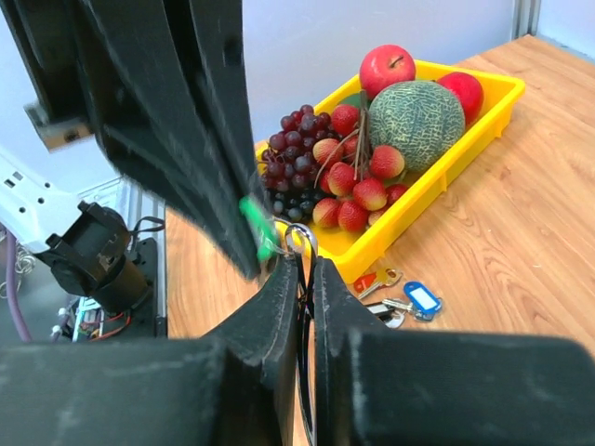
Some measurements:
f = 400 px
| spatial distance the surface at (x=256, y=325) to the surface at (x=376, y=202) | 380 mm |
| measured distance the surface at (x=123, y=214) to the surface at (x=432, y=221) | 491 mm |
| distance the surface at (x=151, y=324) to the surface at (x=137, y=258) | 117 mm |
